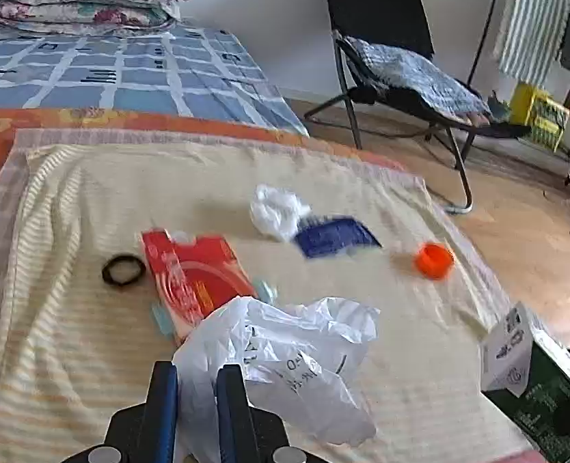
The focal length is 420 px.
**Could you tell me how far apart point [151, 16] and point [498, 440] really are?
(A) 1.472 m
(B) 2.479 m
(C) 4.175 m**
A

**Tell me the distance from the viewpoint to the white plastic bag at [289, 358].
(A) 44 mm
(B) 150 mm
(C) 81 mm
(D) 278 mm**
B

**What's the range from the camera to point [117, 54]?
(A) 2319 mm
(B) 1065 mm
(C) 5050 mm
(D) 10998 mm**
B

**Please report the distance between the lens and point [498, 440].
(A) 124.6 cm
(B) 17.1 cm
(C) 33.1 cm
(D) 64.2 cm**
C

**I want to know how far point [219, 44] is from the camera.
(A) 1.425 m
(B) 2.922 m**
A

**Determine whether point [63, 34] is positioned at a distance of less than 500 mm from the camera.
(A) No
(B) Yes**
A

